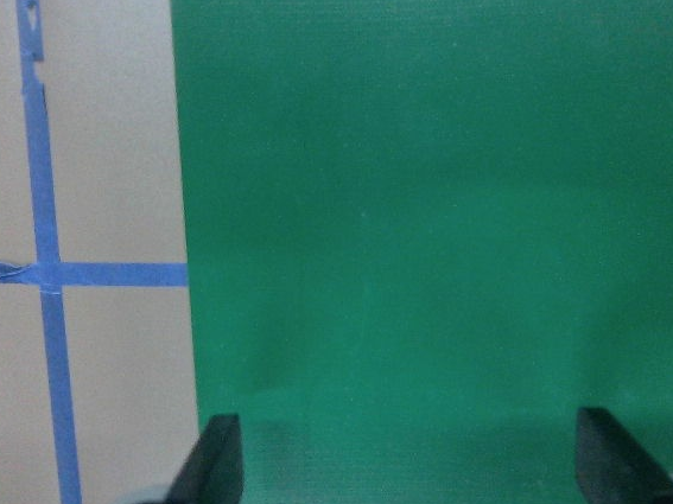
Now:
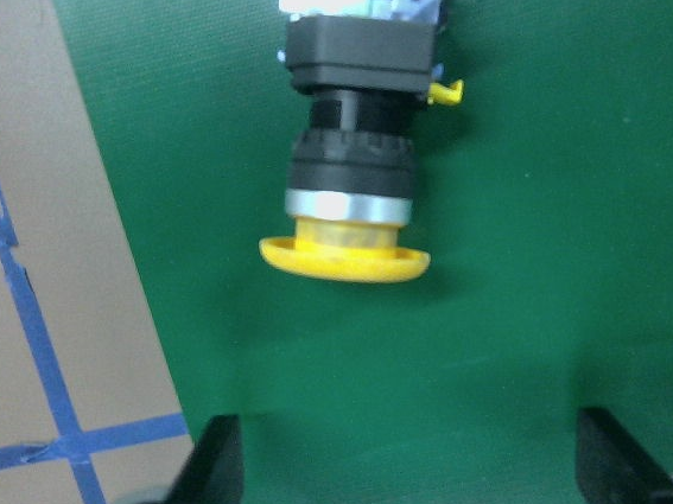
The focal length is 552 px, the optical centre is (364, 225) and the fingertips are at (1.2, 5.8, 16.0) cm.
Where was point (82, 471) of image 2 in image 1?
[50, 302]
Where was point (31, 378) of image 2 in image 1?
[23, 197]
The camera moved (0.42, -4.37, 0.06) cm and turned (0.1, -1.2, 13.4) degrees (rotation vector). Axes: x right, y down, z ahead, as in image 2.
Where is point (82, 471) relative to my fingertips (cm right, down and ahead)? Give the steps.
Same point in image 1: (50, 302)
Lens distortion: small
With the camera's turn undone = (50, 302) rotated by (-0.1, 1.2, -13.4) degrees = (91, 371)
Parallax in y = 371 - 471 = -100 px
Pixels from centre = 371 - 225 = 146 px
Depth = (focal length · move down - pixels from centre · move ahead) / parallax = (552 · (-4.37) - 146 · 0.06) / (-100) = (-2412.24 - 8.76) / (-100) = -2421 / (-100) = 24.2 cm
Right of the camera = (x - centre x) · depth / focal length = (82 - 364) · 24.2 / 552 = -12.4 cm
Down from the camera = (y - centre y) · depth / focal length = (471 - 225) · 24.2 / 552 = 10.8 cm
From the fingertips = (right, down, depth) - fingertips = (-12.4, 10.8, 24.2) - (1.2, 5.8, 16.0) = (-13.6, 5.0, 8.2) cm
Between the fingers? no
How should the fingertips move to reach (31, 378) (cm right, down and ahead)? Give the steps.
Same point in image 1: (23, 197)
Lens distortion: small
With the camera's turn undone = (23, 197) rotated by (-0.1, 1.2, -13.4) degrees = (42, 276)
Parallax in y = 276 - 378 = -102 px
Pixels from centre = 276 - 225 = 51 px
Depth = (focal length · move down - pixels from centre · move ahead) / parallax = (552 · (-4.37) - 51 · 0.06) / (-102) = (-2412.24 - 3.06) / (-102) = -2415.3 / (-102) = 23.7 cm
Right of the camera = (x - centre x) · depth / focal length = (31 - 364) · 23.7 / 552 = -14.3 cm
Down from the camera = (y - centre y) · depth / focal length = (378 - 225) · 23.7 / 552 = 6.6 cm
From the fingertips = (right, down, depth) - fingertips = (-14.3, 6.6, 23.7) - (1.2, 5.8, 16.0) = (-15.5, 0.8, 7.7) cm
Between the fingers? no
